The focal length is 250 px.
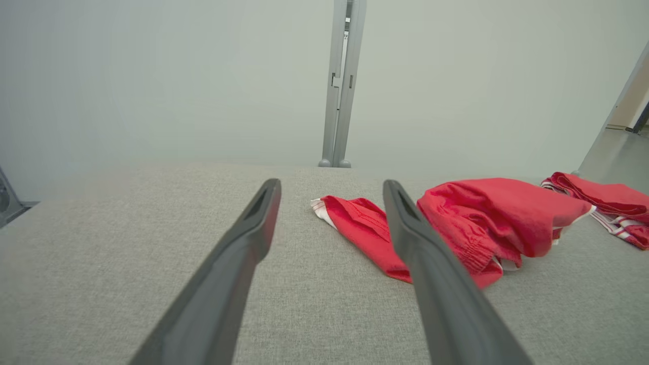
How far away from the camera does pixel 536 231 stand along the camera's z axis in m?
0.22

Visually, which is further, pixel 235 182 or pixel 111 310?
pixel 235 182

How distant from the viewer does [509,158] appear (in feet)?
2.87

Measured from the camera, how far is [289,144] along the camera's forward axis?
2.523ft

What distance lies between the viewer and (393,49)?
26.17 inches

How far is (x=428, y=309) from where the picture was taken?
6.8cm

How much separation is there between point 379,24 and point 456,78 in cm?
27.9

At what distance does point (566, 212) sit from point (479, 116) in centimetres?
64.7

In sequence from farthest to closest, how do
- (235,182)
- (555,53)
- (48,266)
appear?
1. (555,53)
2. (235,182)
3. (48,266)

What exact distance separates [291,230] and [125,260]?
0.17 metres

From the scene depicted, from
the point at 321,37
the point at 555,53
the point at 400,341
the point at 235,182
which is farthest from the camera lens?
the point at 555,53

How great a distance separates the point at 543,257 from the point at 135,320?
0.43 metres

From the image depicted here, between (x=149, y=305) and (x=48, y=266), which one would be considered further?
(x=48, y=266)

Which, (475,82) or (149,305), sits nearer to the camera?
(149,305)

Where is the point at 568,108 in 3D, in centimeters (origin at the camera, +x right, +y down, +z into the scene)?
(82.4, -22.1, 79.5)

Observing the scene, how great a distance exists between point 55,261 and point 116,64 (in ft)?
1.92

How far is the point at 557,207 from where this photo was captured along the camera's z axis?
23.6cm

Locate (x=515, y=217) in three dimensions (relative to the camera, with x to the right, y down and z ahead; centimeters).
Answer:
(18.0, 4.0, 22.6)

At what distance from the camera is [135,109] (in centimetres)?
67.1

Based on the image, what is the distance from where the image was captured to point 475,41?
670 mm

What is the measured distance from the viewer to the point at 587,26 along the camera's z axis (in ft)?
2.20

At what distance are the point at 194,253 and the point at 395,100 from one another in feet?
2.18

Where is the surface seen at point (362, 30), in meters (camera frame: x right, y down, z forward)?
(0.101, -0.375, 0.636)
